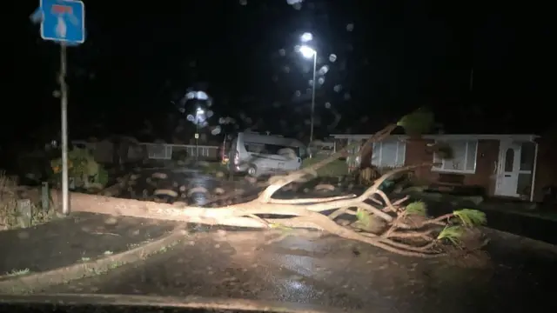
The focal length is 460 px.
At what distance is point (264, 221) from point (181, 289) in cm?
280

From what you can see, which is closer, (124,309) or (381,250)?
(124,309)

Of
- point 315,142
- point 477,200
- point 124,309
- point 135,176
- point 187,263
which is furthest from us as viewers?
point 315,142

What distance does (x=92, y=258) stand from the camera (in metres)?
6.48

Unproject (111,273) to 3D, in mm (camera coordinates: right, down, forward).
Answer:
(-2286, 1606, 6316)

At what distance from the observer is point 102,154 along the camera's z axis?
38562mm

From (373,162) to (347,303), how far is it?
18295 mm

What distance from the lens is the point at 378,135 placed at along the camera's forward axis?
845 cm

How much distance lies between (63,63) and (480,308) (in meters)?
8.36

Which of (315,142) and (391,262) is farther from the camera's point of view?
(315,142)

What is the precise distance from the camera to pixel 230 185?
1939 cm

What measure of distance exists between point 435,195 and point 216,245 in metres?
10.9

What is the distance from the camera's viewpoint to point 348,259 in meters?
7.68

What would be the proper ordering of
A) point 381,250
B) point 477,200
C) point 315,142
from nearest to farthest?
point 381,250
point 477,200
point 315,142

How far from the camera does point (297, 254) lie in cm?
791

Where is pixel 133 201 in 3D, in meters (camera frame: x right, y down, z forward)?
(-2.84, 0.88, 9.02)

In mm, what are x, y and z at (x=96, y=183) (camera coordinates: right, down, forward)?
(-5861, 853, 14805)

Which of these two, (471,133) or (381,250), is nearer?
(381,250)

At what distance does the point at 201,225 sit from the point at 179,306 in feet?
17.1

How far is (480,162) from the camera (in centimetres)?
1809

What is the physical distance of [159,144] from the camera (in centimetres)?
4697

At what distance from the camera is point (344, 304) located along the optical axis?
5453 millimetres

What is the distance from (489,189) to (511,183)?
2.60ft
